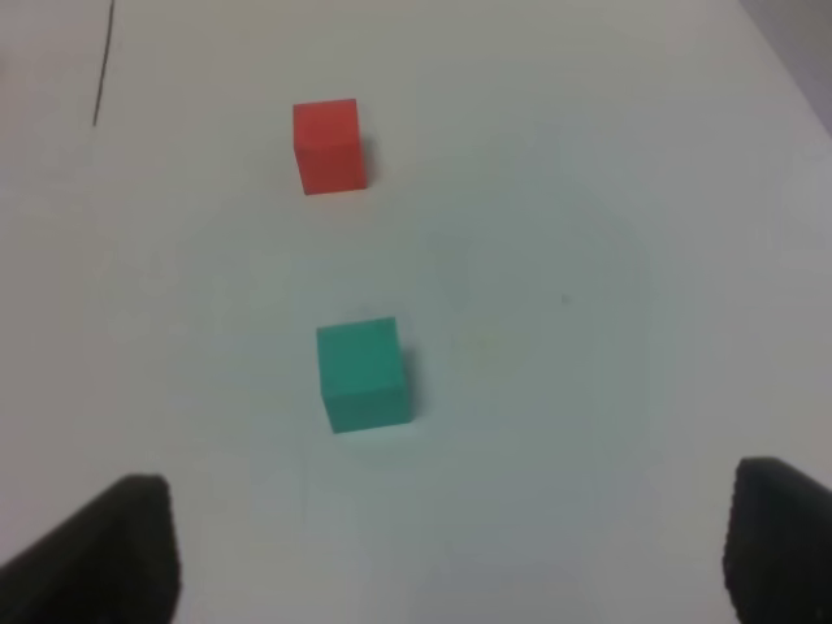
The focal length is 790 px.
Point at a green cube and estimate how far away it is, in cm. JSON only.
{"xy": [363, 372], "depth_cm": 38.1}
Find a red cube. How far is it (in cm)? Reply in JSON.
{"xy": [328, 144], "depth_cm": 47.8}
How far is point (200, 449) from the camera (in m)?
0.402
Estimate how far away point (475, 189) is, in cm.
51.8
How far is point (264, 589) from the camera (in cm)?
35.8
